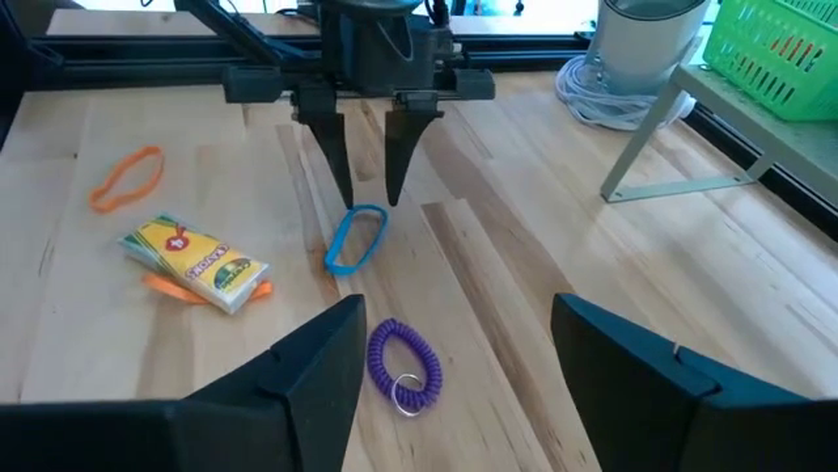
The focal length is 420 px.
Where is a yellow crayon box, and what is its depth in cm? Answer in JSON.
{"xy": [166, 244], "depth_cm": 28.5}
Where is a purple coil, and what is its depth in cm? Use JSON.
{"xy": [414, 400], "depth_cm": 25.2}
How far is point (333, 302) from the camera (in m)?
0.29
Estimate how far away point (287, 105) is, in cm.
44.6
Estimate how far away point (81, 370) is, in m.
0.24
